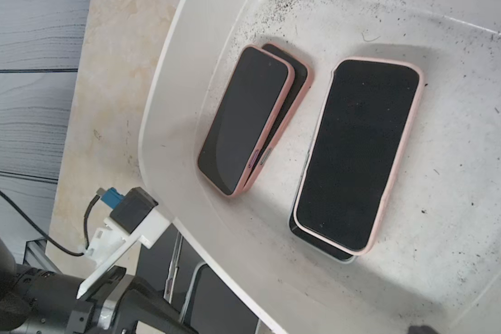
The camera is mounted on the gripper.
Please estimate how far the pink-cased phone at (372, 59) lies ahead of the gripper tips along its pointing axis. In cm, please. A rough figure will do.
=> 19cm
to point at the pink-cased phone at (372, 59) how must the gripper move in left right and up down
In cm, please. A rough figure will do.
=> right 9cm, up 4cm
